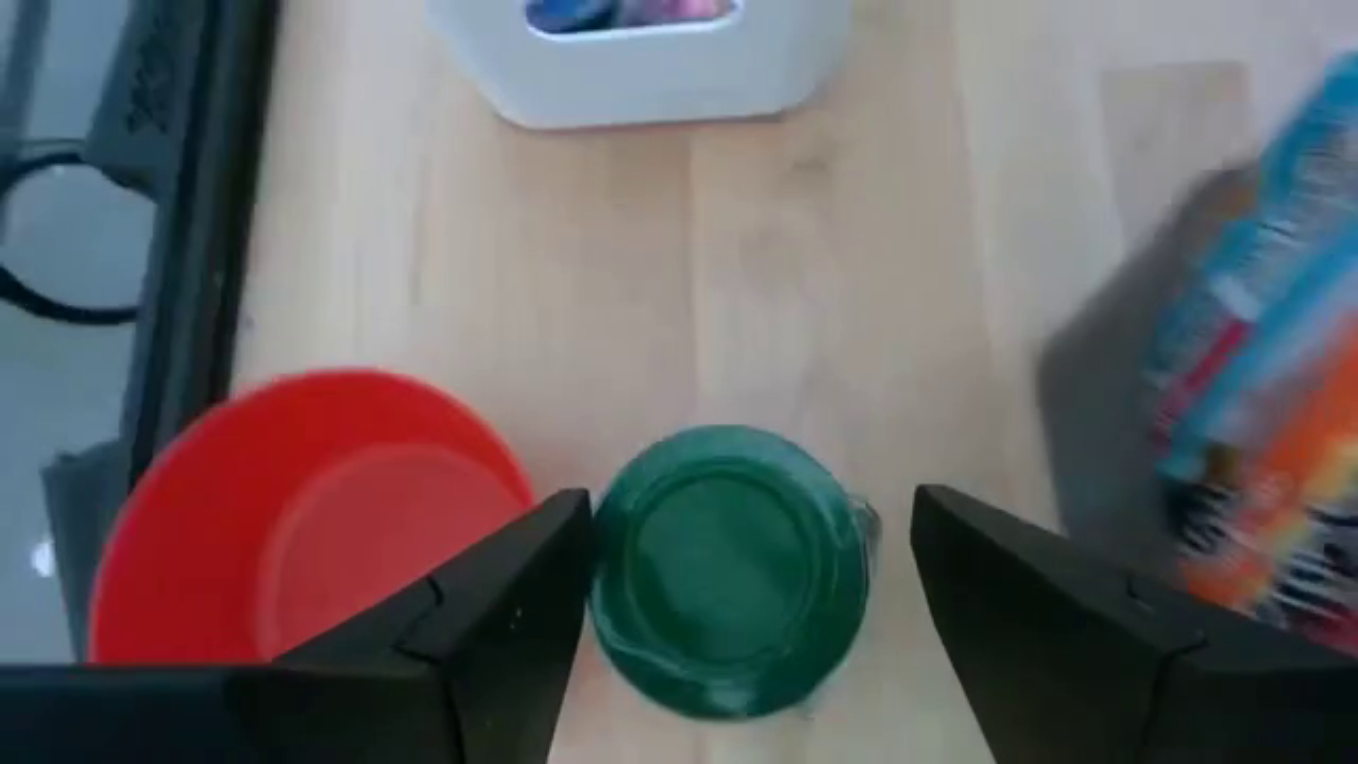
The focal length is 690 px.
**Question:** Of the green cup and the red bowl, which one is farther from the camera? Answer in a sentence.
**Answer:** The red bowl is more distant.

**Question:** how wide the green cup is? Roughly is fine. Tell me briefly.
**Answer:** 0.04 meters wide.

